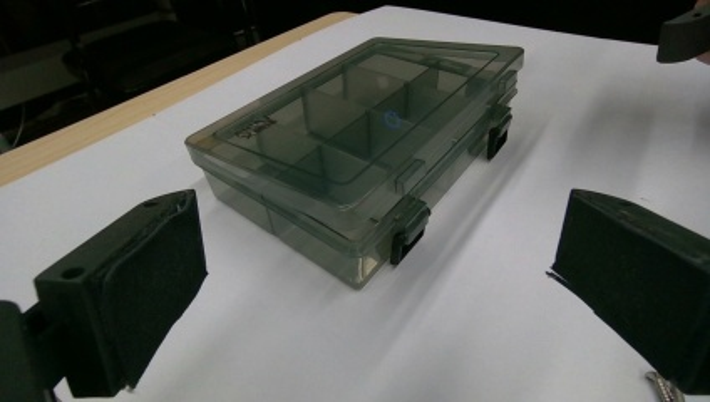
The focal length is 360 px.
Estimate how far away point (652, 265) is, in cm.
6.6
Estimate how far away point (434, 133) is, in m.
0.187
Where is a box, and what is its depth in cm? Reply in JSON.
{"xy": [334, 161], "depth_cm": 21.0}
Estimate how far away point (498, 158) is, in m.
0.267
